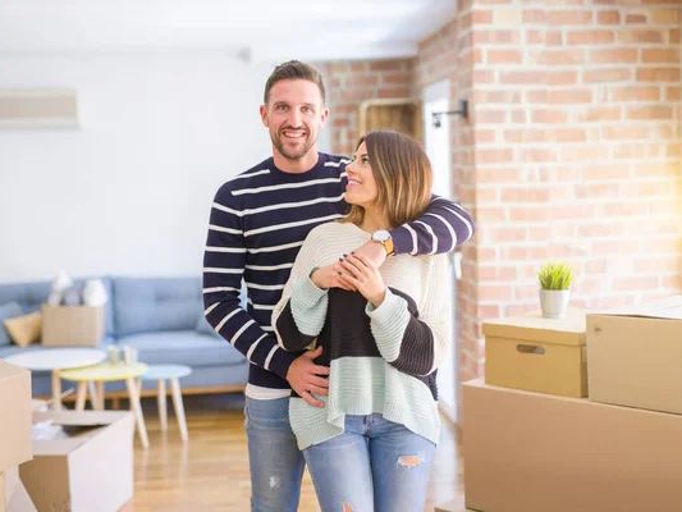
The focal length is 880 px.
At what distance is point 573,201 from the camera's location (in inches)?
161

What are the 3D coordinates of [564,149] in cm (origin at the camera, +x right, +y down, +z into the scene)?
(103, -49, 406)

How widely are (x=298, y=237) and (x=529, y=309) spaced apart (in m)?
2.35

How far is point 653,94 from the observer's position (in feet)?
13.3

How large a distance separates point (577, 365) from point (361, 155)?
813 millimetres

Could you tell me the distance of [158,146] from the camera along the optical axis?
618cm

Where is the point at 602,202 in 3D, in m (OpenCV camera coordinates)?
(1.21, -0.25, 4.10)

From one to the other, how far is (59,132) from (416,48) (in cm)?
253

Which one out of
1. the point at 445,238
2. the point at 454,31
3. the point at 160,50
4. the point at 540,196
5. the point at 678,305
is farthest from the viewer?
the point at 160,50

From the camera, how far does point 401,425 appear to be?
1695mm

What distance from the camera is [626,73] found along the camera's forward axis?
406 centimetres

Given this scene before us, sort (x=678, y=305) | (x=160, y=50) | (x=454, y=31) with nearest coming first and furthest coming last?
(x=678, y=305)
(x=454, y=31)
(x=160, y=50)

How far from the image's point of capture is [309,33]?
5.37 m

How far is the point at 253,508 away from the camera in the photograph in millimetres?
2005

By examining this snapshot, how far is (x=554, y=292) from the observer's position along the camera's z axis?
2.37 metres

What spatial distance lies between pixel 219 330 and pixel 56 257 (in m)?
4.53

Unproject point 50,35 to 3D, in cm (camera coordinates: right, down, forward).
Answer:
(-174, -133, 523)

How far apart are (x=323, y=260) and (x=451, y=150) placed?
3.15 meters

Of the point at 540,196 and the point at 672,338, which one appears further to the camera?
the point at 540,196

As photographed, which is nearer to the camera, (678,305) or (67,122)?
(678,305)

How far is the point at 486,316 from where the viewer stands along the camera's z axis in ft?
13.4

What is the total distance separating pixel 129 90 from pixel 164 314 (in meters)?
1.60
